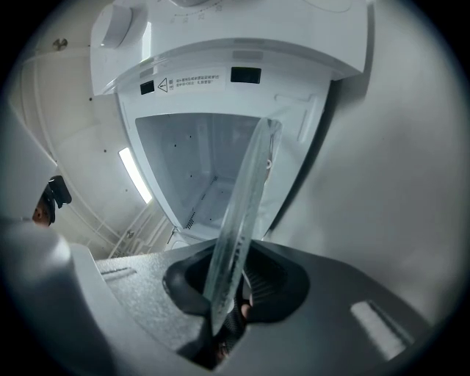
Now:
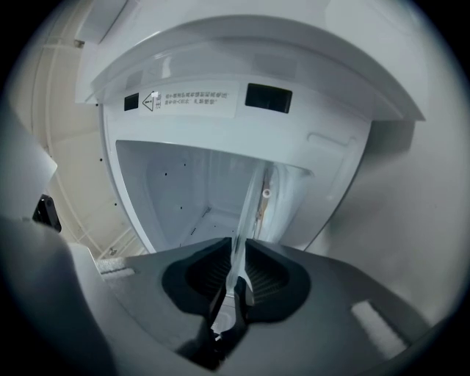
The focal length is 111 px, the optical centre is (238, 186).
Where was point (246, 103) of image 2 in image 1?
[231, 80]
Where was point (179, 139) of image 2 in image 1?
[190, 109]
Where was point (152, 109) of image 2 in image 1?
[166, 91]
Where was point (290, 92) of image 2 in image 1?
[260, 69]
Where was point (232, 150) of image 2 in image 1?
[226, 112]
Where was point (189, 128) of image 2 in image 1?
[196, 100]
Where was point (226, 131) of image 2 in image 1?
[221, 99]
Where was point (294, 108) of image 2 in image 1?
[264, 79]
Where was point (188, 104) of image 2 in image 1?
[193, 85]
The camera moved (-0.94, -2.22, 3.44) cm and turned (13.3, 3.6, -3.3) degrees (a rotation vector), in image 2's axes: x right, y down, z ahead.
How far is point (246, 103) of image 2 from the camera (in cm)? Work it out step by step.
Match in image 1: (231, 80)
Lens distortion: too large to triangulate
Estimated depth ≈ 4.8 cm
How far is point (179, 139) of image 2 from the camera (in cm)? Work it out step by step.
Match in image 1: (190, 109)
Lens distortion: too large to triangulate
Estimated depth ≈ 6.1 cm
